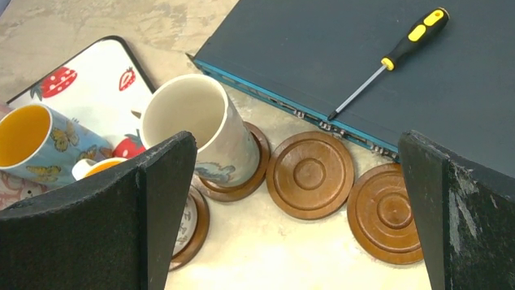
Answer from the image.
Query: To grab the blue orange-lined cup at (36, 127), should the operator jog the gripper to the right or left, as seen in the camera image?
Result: Left.
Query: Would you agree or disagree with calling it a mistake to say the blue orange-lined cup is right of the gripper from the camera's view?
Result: Agree.
